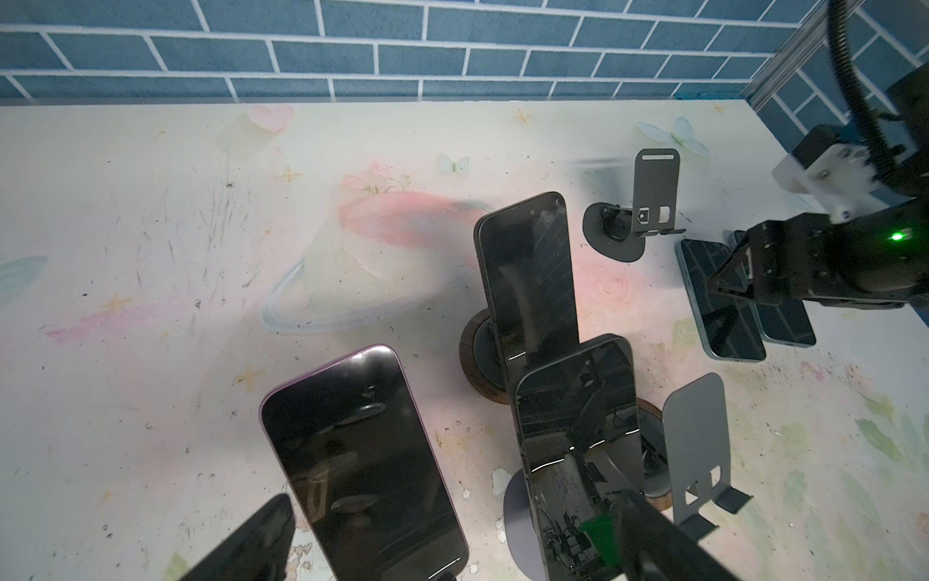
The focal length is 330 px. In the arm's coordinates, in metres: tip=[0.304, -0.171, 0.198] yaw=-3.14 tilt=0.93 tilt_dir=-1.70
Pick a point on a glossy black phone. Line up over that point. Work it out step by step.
Glossy black phone: at (340, 420)
Spot straight below the gripper: (418, 499)
Error right in the image ≈ -0.044 m
Error up in the image ≈ 0.035 m
Image right, in the arm's axes = (cos(yaw), sin(yaw)) = (cos(-3.14), sin(-3.14)) = (-1.000, -0.002)
Image up, in the arm's axes = (-sin(yaw), cos(yaw)) = (0.002, -1.000)
Move = error right × image right + error up × image up = -0.044 × (-1.000, -0.002) + 0.035 × (0.002, -1.000) = (0.044, -0.035) m
New position = tip + move = (0.304, -0.171) + (0.044, -0.035) = (0.348, -0.206) m
Length of the move = √(0.044² + (-0.035)²) = 0.056 m
Lined up already (within 0.02 m)? 0.056 ≥ 0.02, so no
